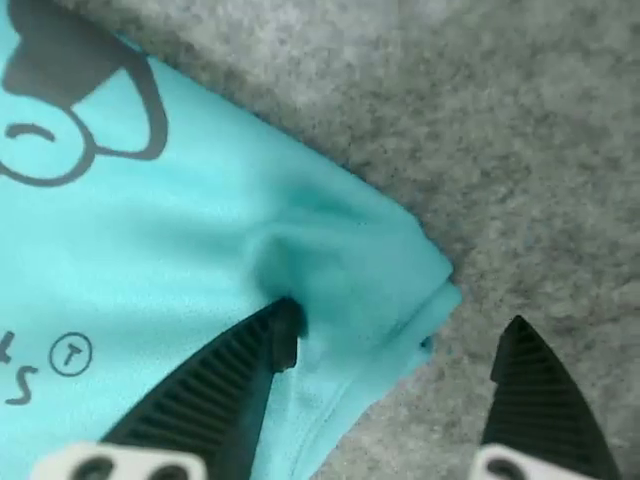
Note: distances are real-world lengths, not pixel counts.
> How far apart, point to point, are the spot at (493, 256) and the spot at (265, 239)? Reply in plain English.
A straight line from the spot at (493, 256) to the spot at (265, 239) would be 6.0 centimetres long.
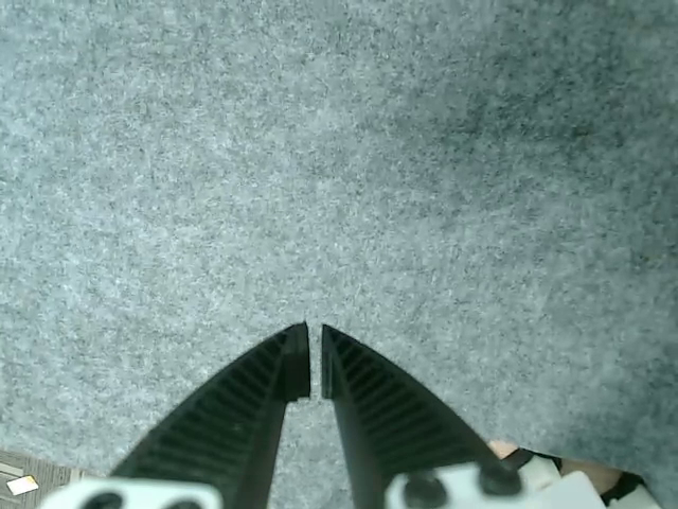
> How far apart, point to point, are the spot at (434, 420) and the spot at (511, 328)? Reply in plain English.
A straight line from the spot at (434, 420) to the spot at (511, 328) would be 14.6 centimetres long.
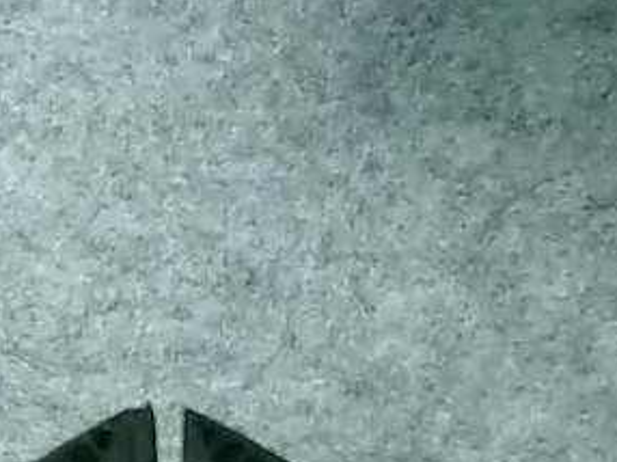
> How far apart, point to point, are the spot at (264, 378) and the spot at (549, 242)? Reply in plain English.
A straight line from the spot at (264, 378) to the spot at (549, 242) would be 6.6 centimetres long.
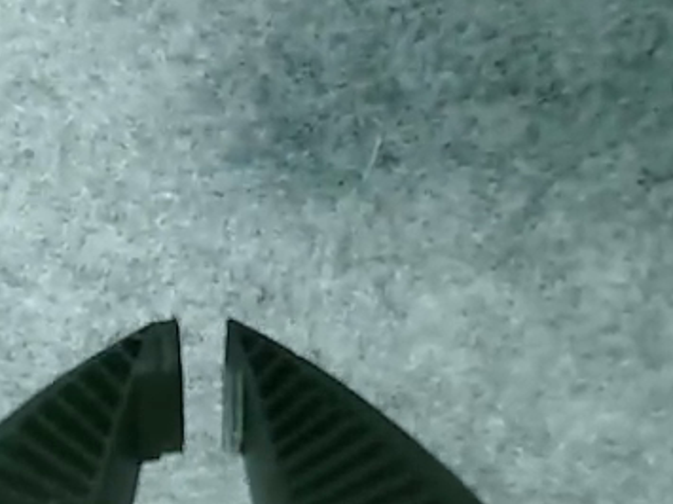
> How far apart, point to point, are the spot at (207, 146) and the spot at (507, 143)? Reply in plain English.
A straight line from the spot at (207, 146) to the spot at (507, 143) would be 5.2 centimetres long.
